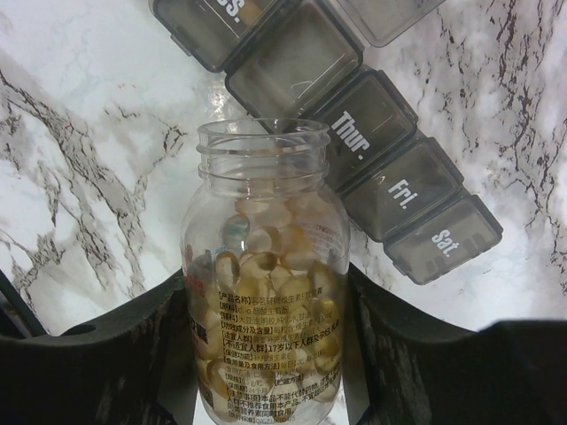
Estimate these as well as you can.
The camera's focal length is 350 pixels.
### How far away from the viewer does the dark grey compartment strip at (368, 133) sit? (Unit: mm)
It's roughly 114 millimetres from the lens.

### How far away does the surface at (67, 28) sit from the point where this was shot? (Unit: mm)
Depth: 126 millimetres.

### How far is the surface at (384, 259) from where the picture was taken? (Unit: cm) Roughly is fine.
I'd estimate 17 centimetres.

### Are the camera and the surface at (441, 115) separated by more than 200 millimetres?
no

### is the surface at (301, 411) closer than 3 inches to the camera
no

